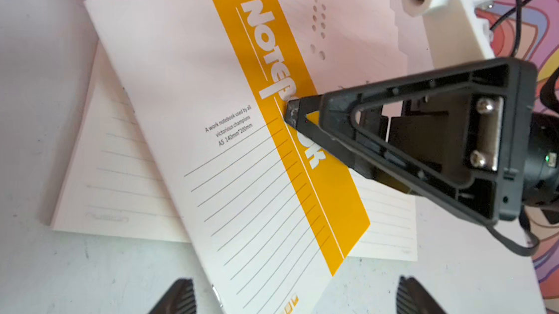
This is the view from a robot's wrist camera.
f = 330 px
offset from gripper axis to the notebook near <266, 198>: left: 1.8 cm, then down: 6.0 cm
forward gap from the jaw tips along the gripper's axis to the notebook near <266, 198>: 10.7 cm
